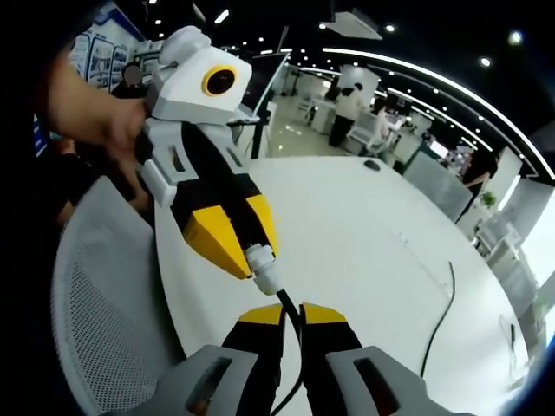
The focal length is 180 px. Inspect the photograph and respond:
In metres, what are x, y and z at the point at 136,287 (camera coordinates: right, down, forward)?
(-0.232, 0.111, 0.198)

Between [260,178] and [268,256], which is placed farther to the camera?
[260,178]

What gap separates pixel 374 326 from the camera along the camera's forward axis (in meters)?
0.263

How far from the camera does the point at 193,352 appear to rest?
17.8cm

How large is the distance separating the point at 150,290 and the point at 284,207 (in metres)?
0.351

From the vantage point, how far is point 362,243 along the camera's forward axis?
0.425 m

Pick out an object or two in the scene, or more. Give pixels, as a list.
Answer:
- thin black cable (289,313)

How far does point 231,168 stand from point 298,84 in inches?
240.82

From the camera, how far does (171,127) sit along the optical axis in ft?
0.349

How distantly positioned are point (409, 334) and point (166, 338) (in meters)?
0.439

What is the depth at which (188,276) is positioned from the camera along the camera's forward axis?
266 mm

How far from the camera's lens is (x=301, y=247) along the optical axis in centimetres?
37.3

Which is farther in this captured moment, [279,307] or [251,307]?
[251,307]

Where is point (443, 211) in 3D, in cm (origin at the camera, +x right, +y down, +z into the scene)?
(90.7, -2.2, 76.7)

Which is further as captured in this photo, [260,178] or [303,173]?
[303,173]

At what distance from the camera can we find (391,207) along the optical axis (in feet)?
1.980

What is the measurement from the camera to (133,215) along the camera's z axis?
0.262 metres

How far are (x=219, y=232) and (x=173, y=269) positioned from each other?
0.240 m
